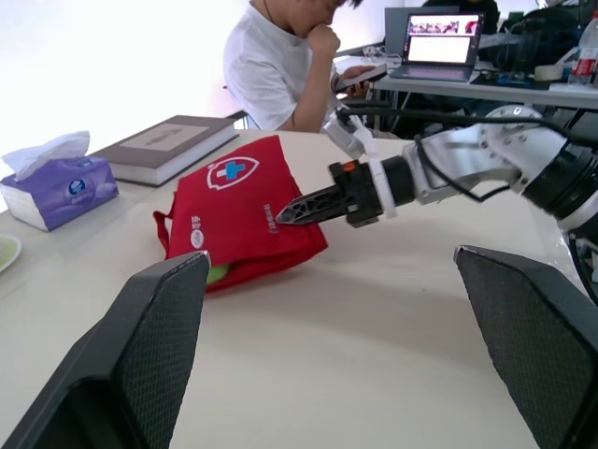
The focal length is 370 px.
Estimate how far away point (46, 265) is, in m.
0.430
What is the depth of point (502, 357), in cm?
8.3
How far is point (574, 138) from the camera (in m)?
0.297
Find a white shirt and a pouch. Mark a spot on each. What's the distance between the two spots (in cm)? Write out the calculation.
White shirt: at (279, 65), depth ≈ 98.6 cm
Pouch: at (234, 201), depth ≈ 37.6 cm
Difference in the image plane ≈ 40.7 cm
Depth difference = 98.6 - 37.6 = 61.0 cm
Total distance = sqrt(difference in the image plane^2 + depth difference^2) = sqrt(40.7^2 + 61.0^2) = 73.3 cm
